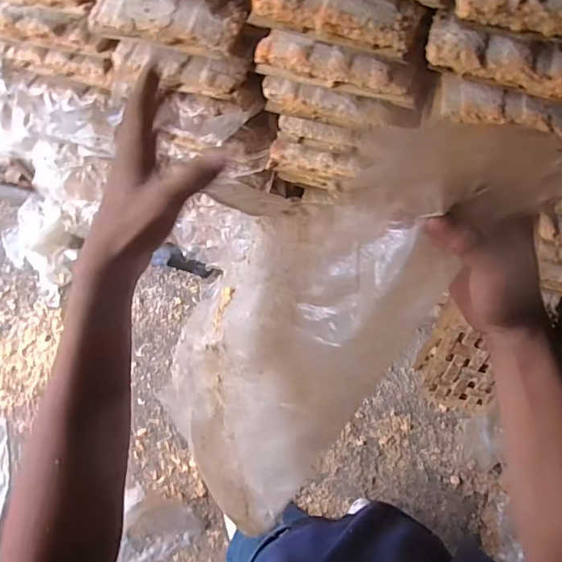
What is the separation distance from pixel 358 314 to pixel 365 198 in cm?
8.7

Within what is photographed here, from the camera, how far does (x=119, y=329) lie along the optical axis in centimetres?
35.0

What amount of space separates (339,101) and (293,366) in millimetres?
502

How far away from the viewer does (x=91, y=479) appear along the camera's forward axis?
0.328 metres

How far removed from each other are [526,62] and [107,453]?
2.026 feet

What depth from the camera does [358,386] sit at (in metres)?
0.377

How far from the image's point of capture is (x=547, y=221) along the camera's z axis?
2.612 ft

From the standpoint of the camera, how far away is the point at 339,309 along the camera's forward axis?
0.350m

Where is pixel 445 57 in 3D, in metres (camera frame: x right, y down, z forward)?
(0.215, -0.288, 0.565)

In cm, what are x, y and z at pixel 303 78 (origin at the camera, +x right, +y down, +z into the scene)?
(4.0, -30.8, 69.5)

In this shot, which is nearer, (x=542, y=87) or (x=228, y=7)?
(x=542, y=87)

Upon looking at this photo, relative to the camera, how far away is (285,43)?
680 millimetres

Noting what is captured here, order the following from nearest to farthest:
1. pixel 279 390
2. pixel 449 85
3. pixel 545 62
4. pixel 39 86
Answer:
pixel 279 390, pixel 545 62, pixel 449 85, pixel 39 86

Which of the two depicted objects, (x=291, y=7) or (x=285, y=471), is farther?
(x=291, y=7)

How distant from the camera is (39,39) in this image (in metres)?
0.850

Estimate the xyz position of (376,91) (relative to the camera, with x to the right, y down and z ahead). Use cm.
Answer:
(14.6, -28.2, 66.8)

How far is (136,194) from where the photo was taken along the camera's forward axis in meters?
0.330

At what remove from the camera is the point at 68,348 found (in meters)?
0.332

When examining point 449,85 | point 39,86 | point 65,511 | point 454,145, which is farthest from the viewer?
point 39,86

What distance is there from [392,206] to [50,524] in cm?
29.7

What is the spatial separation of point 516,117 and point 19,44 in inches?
34.81

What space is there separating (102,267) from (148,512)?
3.957 feet

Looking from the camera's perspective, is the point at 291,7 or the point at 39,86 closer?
the point at 291,7
